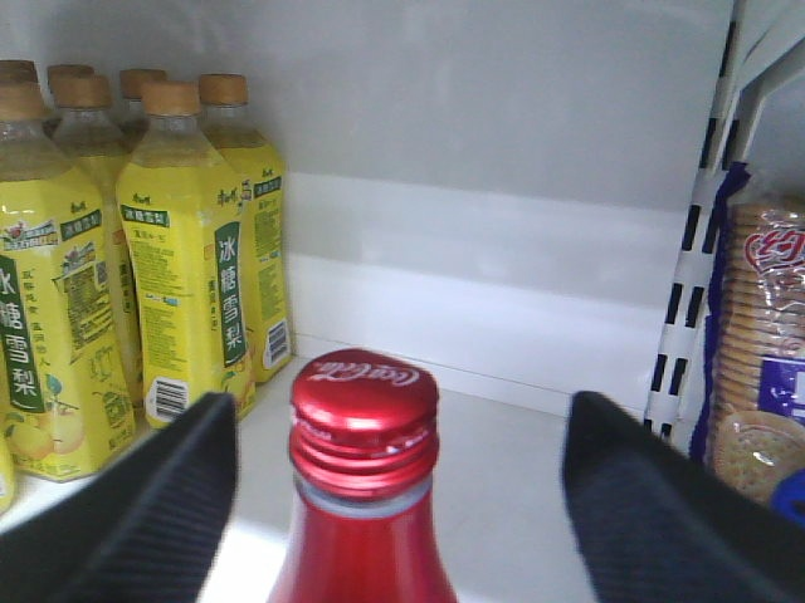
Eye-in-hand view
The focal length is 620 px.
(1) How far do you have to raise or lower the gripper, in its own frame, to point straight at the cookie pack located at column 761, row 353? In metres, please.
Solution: down: 0.069
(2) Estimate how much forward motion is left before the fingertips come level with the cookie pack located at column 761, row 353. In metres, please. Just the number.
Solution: 0.169
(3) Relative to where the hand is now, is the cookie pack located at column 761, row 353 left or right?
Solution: right
